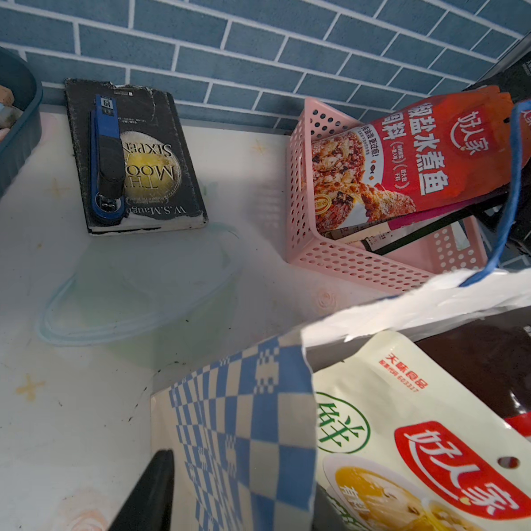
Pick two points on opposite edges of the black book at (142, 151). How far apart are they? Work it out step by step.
True size ≈ 14.7 cm
Opposite edges: (76, 162), (186, 144)
Size in pixels = √((186 − 76)² + (162 − 144)²) = 111 px
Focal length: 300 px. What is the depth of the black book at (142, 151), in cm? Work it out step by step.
Distance = focal length × true size / size in pixels = 300 × 14.7 / 111 = 39.7 cm
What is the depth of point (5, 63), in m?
0.335
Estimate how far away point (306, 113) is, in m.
0.456
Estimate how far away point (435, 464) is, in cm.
16.4
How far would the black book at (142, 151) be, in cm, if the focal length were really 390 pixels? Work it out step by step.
Distance = focal length × true size / size in pixels = 390 × 14.7 / 111 = 51.6 cm
